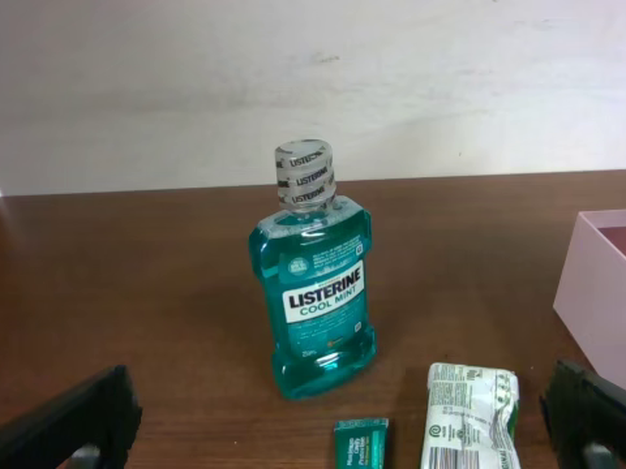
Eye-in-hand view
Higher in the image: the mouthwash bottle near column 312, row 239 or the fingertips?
the mouthwash bottle near column 312, row 239
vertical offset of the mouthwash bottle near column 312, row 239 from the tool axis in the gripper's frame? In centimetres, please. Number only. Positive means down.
3.4
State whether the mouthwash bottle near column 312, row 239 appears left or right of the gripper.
left
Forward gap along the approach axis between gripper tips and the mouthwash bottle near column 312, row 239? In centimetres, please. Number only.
14.2
